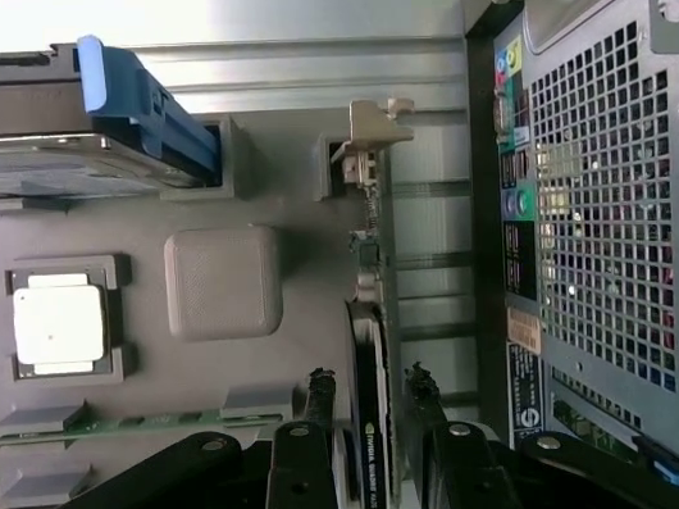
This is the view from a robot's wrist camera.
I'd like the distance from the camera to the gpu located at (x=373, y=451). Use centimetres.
About 20.2 cm from the camera.
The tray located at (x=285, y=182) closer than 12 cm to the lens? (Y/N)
N
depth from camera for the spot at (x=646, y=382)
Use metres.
The camera is 0.154 m from the spot at (x=646, y=382).
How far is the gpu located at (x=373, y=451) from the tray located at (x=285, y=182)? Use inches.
Straight line: 5.5 in.
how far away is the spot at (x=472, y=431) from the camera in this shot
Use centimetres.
About 10.7 cm.
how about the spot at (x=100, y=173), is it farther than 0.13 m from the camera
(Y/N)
Y
